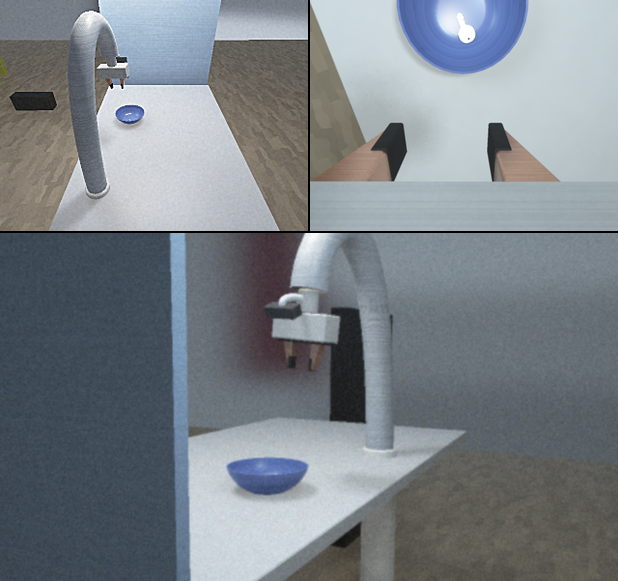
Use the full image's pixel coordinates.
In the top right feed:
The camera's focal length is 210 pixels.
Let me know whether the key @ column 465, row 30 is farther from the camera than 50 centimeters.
No
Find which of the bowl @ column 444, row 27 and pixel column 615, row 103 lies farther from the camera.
Pixel column 615, row 103, I'd say.
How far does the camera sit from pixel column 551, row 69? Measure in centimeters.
35 centimeters or so.
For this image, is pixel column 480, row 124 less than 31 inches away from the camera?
Yes
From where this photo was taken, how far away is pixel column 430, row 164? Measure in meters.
The camera is 0.40 meters from pixel column 430, row 164.
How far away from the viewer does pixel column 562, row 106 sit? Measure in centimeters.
Close to 37 centimeters.
